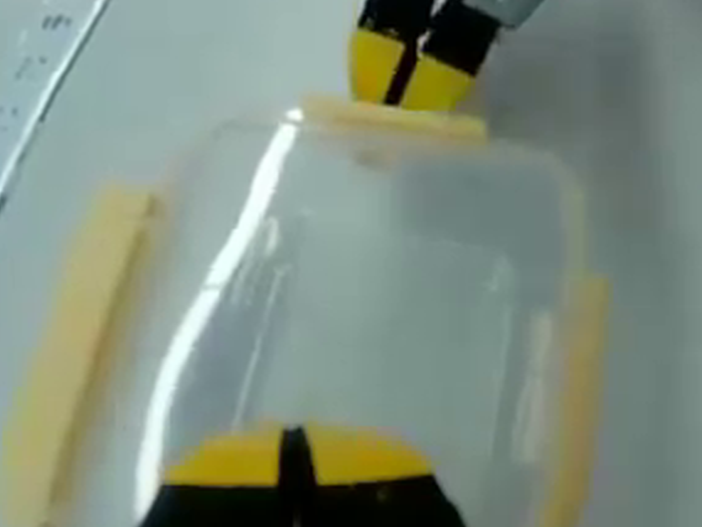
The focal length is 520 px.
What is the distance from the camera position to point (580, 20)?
11.22 inches

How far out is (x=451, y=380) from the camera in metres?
0.214

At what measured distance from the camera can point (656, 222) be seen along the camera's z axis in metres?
0.236

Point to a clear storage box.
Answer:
(378,313)

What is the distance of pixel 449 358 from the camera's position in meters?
0.217

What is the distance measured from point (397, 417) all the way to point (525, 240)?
0.326ft

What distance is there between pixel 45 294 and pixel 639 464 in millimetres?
298

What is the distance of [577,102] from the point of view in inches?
10.35

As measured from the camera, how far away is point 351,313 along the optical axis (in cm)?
22.0

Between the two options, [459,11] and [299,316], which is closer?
[459,11]

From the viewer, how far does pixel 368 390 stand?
21.4 cm

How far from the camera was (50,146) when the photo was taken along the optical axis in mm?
263

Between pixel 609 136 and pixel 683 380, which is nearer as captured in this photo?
pixel 683 380

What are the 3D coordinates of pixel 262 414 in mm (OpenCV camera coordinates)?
(-36, 65, 211)

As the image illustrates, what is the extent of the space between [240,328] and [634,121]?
0.784 feet

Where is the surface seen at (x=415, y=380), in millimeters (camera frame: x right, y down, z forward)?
(27, 49, 215)

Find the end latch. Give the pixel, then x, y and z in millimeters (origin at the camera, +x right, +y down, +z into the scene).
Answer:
(397, 119), at (16, -48, 170)

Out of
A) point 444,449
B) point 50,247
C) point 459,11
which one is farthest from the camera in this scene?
point 50,247

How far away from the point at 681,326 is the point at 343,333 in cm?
16.6
